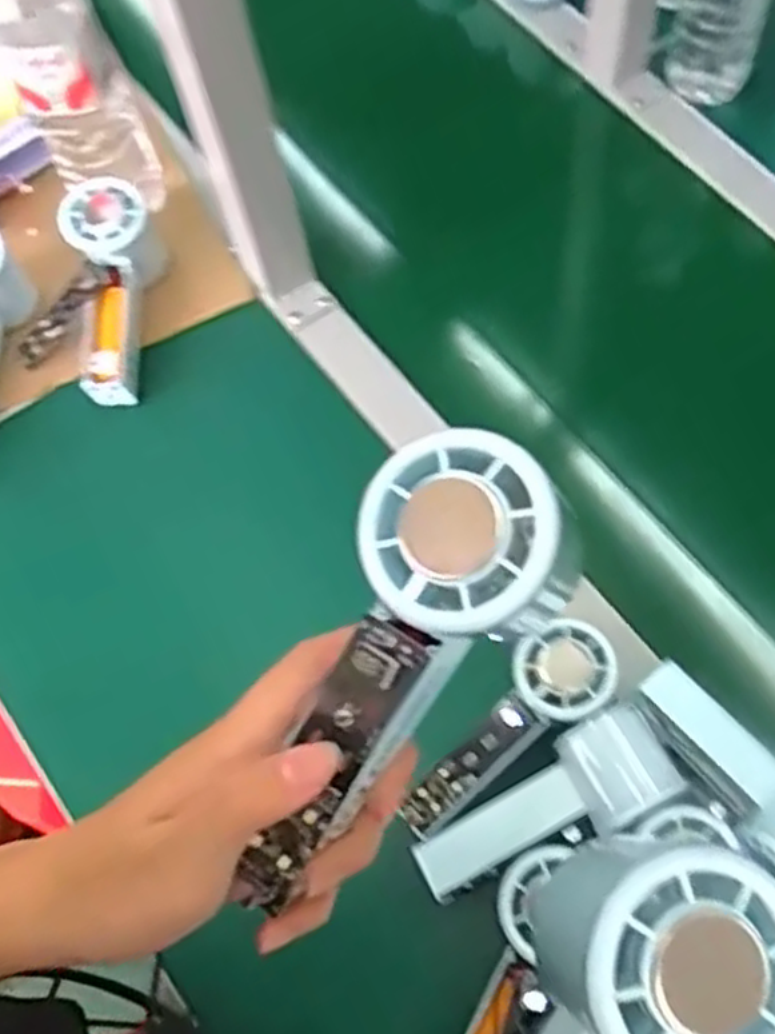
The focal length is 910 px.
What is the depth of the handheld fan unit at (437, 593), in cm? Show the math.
Edges: (572, 528), (233, 892)
Real size ≈ 14.8 cm
Size in the image = √((572 - 233)² + (892 - 528)²) = 497 px
Distance from the camera = focal length × real size / size in the image = 910 × 14.8 / 497 = 27.1 cm
